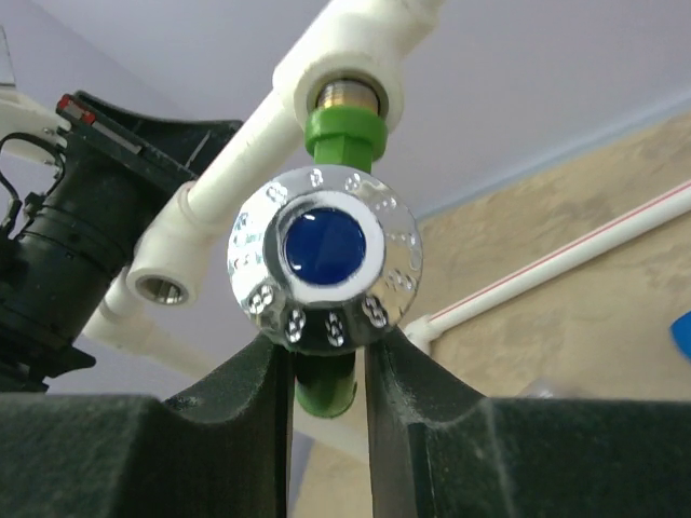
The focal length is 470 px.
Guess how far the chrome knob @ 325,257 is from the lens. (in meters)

Around 0.092 m.

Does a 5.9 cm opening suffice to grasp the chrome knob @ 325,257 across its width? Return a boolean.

True

